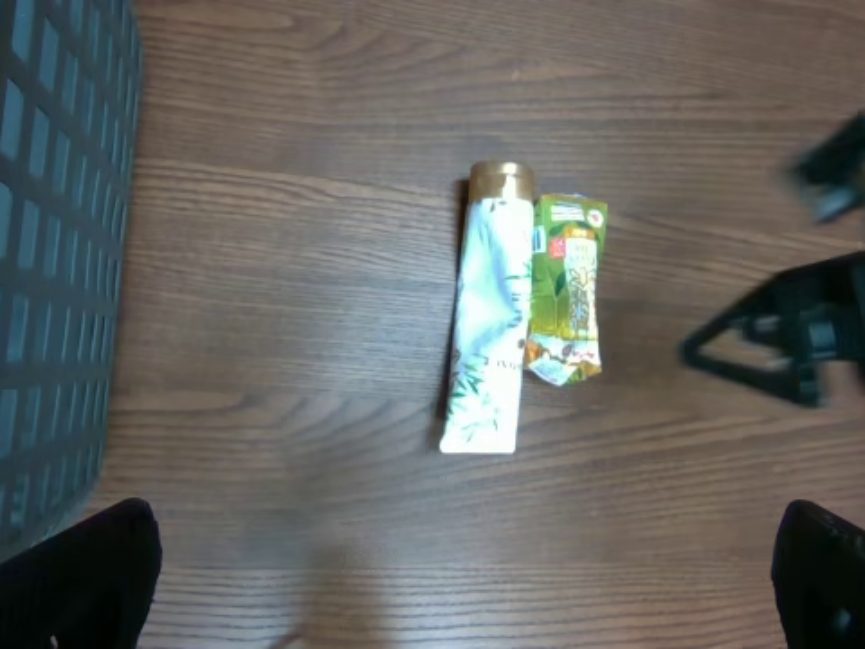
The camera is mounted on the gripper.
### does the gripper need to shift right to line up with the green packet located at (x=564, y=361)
Yes

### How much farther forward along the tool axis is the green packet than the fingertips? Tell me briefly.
Around 0.295 meters forward.

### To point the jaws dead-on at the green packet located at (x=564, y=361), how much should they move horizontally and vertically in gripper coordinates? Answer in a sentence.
Move 0.077 meters right and 0.135 meters down.

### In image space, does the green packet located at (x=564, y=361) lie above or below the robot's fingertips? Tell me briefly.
The green packet located at (x=564, y=361) appears above the robot's fingertips in the picture.

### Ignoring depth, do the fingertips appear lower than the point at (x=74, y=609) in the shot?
No.

